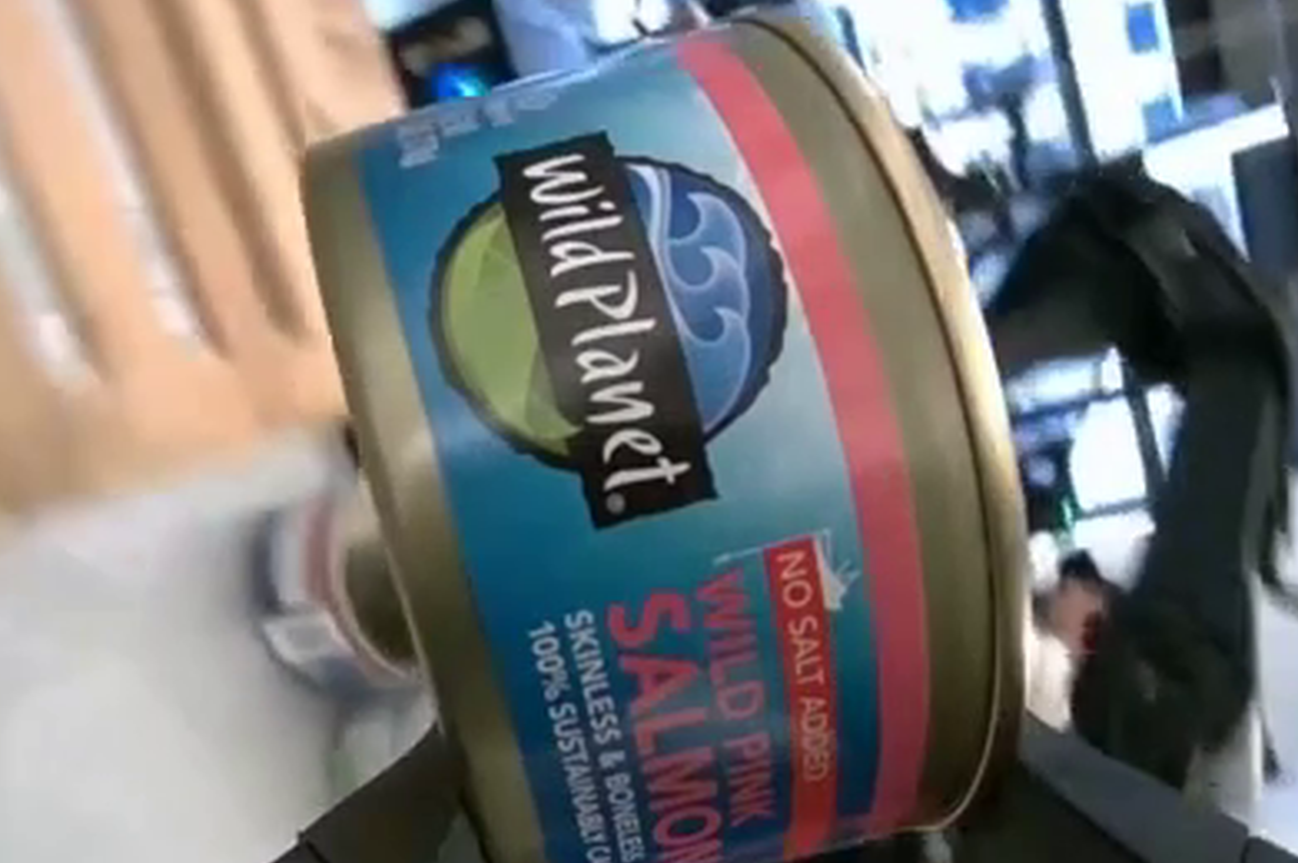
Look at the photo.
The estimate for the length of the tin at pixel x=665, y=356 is 65 mm.
